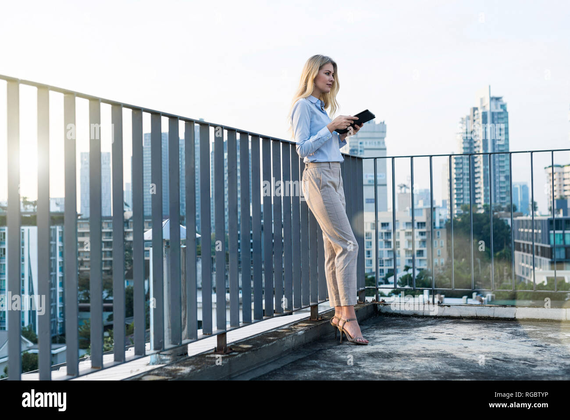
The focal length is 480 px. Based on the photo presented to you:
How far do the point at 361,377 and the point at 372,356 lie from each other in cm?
44

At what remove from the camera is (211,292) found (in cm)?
252

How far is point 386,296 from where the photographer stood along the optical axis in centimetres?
504

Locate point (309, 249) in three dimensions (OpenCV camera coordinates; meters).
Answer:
(0.18, 0.29, 3.57)

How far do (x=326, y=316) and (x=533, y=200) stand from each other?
2.17 meters

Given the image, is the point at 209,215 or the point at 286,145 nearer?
the point at 209,215

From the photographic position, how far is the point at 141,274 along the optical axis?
6.87ft

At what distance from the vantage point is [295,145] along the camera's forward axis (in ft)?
11.4

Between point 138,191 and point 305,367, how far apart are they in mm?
1276

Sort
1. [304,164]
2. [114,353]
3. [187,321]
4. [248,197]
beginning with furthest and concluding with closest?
1. [304,164]
2. [248,197]
3. [187,321]
4. [114,353]

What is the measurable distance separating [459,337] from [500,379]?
106 centimetres

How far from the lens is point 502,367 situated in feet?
8.16

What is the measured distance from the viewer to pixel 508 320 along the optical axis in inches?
156

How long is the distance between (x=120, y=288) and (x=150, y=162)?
2.09 feet

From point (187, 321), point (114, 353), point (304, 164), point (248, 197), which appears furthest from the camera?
point (304, 164)

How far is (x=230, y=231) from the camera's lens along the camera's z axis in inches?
109

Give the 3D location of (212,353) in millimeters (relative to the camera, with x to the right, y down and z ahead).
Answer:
(-378, 747, 2521)

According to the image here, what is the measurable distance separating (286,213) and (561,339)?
6.50 ft

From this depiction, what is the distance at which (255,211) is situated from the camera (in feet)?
9.70

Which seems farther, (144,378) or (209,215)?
(209,215)

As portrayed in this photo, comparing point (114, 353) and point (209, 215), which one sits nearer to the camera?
point (114, 353)

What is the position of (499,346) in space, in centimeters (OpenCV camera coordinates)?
(133, 84, 300)

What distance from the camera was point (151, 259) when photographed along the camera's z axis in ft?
7.80
